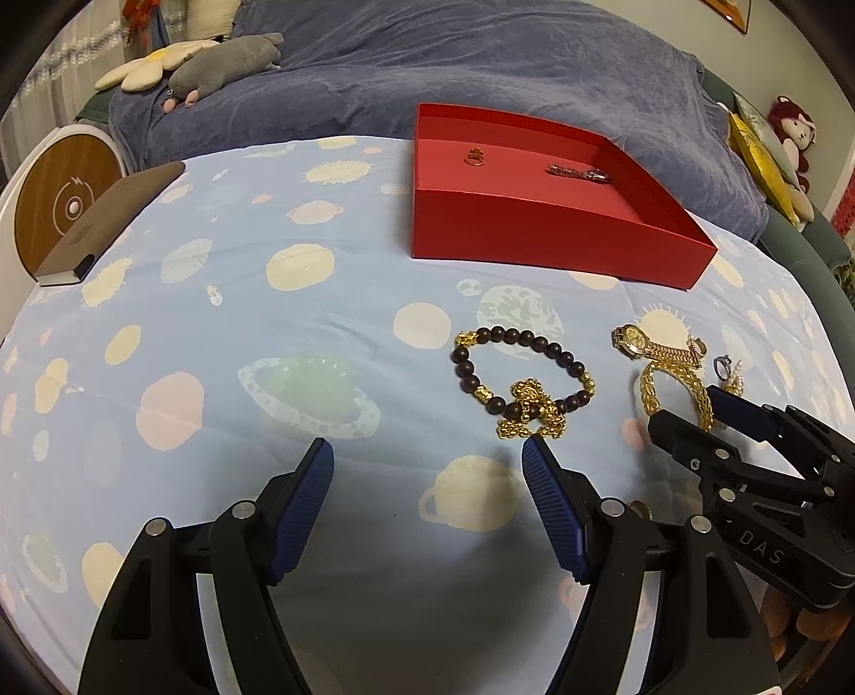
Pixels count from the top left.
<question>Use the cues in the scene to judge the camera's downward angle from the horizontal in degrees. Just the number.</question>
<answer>54</answer>
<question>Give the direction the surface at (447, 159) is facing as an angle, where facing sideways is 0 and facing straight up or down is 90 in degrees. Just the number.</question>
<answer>89</answer>
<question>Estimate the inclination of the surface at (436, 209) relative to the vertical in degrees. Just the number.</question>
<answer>1</answer>
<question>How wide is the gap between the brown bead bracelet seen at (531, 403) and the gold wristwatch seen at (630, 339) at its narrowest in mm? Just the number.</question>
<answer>35</answer>
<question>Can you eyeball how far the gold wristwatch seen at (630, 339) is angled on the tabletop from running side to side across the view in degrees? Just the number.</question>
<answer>0</answer>
